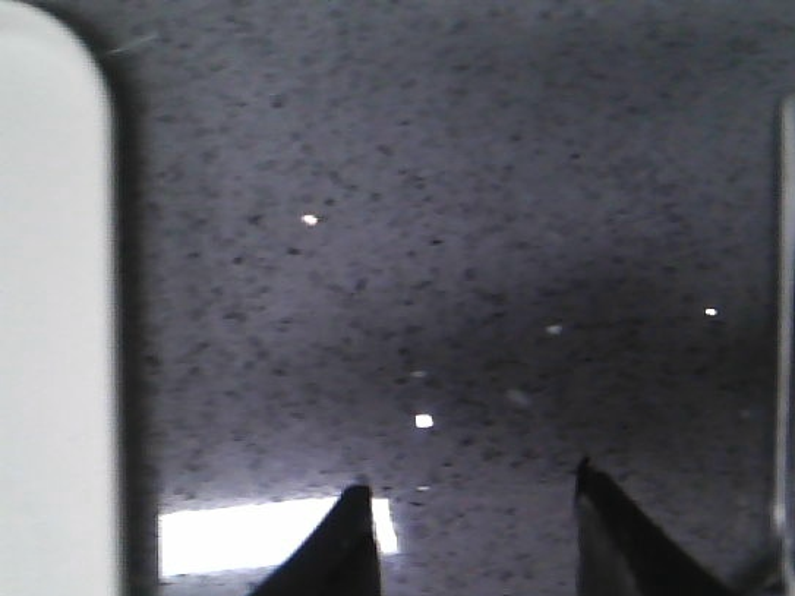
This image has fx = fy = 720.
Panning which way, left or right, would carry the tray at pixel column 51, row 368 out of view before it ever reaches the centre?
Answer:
right
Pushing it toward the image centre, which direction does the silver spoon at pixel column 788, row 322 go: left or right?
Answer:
left
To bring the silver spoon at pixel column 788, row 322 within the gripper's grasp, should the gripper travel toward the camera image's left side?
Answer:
no
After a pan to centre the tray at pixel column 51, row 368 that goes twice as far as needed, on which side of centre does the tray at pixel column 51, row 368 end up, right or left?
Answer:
right
